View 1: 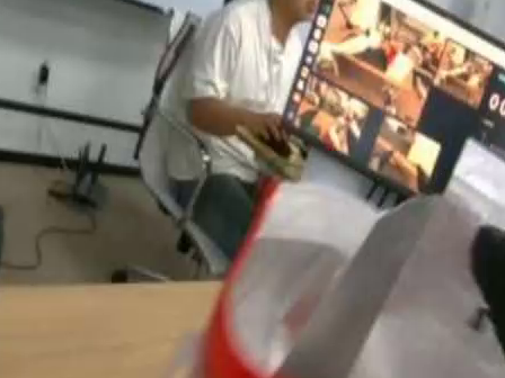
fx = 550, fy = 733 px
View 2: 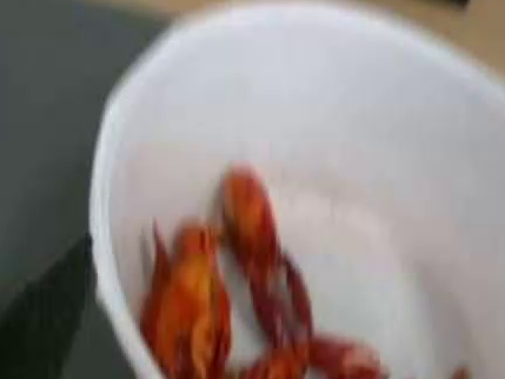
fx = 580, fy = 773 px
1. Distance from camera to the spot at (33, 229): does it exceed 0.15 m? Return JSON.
{"estimate": true}
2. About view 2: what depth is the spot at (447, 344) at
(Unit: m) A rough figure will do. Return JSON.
{"estimate_m": 0.3}
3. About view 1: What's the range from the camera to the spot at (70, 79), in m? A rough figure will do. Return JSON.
{"estimate_m": 3.0}
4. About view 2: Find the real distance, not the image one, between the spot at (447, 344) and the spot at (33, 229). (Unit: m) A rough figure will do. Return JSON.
{"estimate_m": 0.2}
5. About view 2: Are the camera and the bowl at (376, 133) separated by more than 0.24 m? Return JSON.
{"estimate": true}
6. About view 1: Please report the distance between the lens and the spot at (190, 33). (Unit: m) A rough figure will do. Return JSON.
{"estimate_m": 2.1}
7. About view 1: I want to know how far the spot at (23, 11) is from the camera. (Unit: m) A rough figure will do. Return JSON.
{"estimate_m": 2.7}
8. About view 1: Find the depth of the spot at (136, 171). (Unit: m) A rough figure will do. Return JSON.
{"estimate_m": 3.4}
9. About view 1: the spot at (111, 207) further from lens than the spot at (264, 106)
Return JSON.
{"estimate": true}
